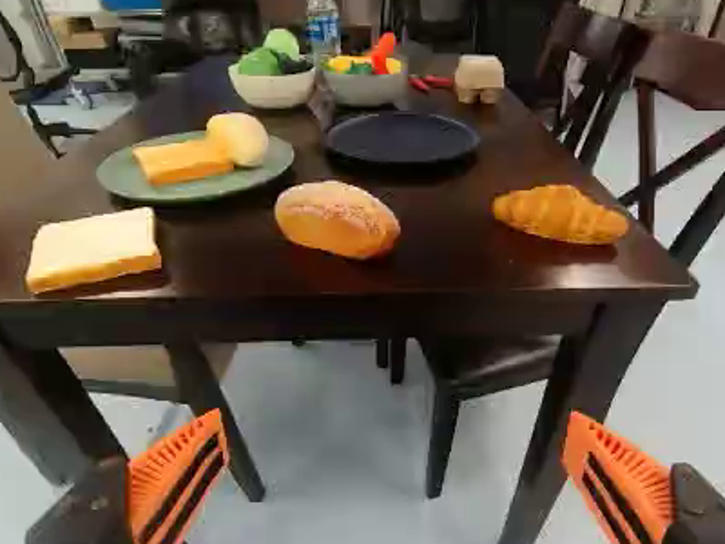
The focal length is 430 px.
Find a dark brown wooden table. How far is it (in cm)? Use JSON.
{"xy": [234, 285], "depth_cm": 40.2}
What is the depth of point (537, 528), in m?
0.76
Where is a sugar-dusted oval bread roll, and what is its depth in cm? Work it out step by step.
Pixel: (338, 220)
Edges: (276, 203), (400, 233)
Span in the image = √((400 - 276)² + (233 - 203)²) = 128 px
Real span ≈ 12.7 cm
Distance from the camera = focal length · real span / span in the image = 430 · 12.7 / 128 = 42.7 cm
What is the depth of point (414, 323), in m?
0.42
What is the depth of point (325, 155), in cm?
66.4
